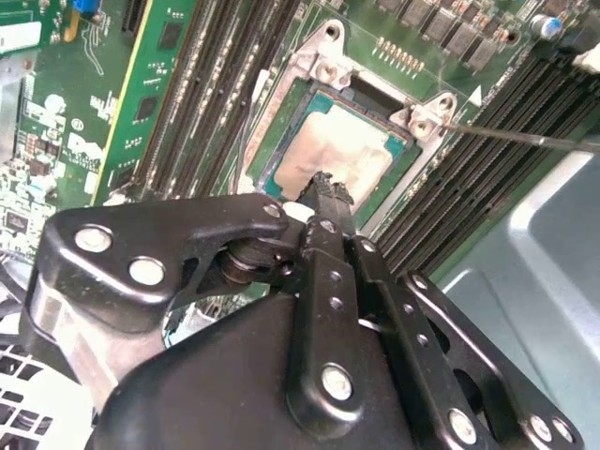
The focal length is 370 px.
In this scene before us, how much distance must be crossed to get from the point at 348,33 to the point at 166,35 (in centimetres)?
6.7

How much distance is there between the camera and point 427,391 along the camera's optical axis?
7.0cm

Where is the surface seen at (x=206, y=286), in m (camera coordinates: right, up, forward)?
(-0.025, -0.017, 0.103)

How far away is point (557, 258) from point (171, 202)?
0.16 m

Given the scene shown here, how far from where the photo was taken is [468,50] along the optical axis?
5.57 inches

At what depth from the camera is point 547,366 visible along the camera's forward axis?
137 mm

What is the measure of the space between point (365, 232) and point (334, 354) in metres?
0.13

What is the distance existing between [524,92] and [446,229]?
71 millimetres

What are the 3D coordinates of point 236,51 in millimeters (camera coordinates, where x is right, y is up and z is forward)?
(-24, 69, 147)

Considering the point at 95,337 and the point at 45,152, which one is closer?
the point at 95,337

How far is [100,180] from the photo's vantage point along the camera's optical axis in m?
0.14

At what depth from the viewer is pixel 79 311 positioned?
0.06 meters

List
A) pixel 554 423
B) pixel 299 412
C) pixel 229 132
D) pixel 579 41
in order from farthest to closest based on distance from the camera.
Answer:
1. pixel 229 132
2. pixel 579 41
3. pixel 554 423
4. pixel 299 412

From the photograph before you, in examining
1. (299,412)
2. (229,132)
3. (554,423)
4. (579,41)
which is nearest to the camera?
(299,412)

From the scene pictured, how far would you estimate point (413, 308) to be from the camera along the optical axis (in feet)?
0.31

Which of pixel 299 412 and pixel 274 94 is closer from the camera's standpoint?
pixel 299 412

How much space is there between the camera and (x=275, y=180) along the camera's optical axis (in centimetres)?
17.2

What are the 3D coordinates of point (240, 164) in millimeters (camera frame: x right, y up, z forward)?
(-27, 27, 174)

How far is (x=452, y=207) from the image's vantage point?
184 mm

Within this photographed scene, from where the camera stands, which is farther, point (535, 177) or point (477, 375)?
point (535, 177)

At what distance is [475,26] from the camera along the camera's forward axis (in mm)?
139

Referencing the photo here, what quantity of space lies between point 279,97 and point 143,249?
0.344 ft
